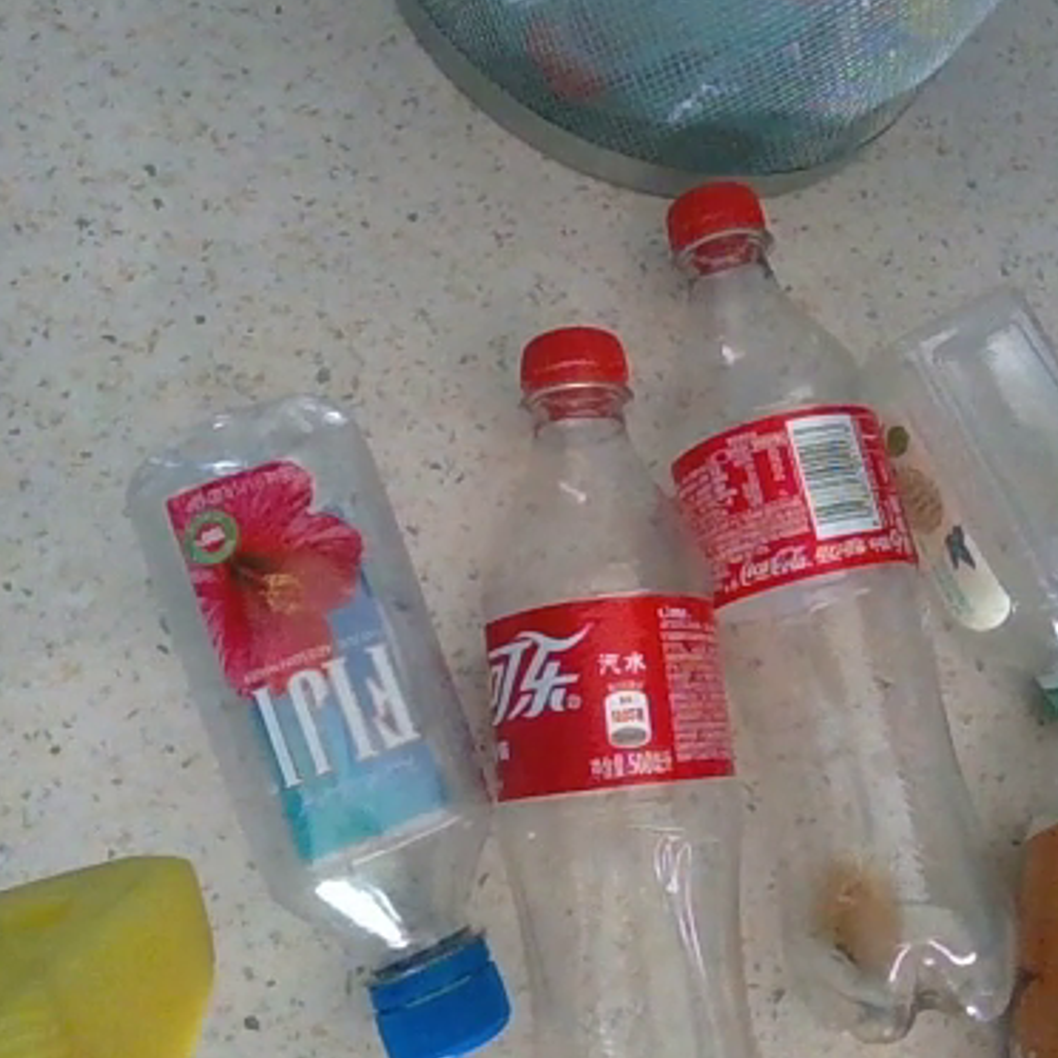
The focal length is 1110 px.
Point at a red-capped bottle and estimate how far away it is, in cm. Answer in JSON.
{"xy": [618, 817], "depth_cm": 26.0}
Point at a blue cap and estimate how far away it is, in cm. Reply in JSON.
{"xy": [442, 1008], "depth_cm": 25.3}
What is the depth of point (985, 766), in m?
0.352
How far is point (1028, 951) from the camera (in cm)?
30.9
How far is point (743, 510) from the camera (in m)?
0.298
